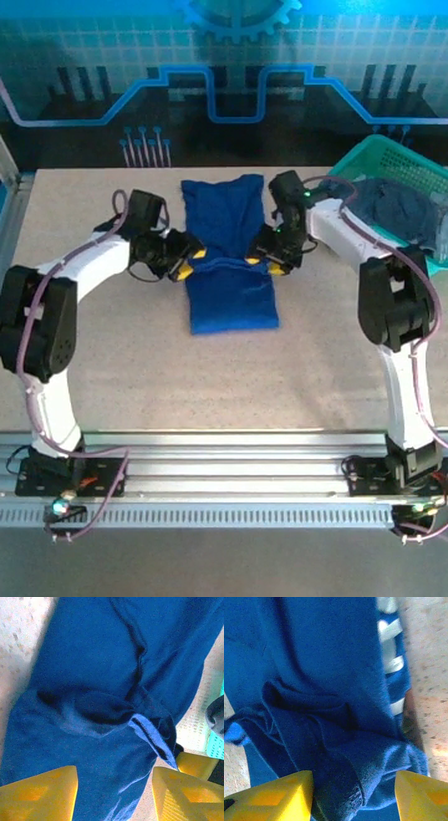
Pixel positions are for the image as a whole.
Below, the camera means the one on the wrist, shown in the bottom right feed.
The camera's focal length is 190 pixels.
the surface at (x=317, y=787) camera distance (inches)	3.6
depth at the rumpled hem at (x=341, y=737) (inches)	4.6
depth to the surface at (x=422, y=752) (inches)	5.1
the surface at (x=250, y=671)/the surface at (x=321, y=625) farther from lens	surface at (x=250, y=671)
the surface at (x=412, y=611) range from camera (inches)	3.9
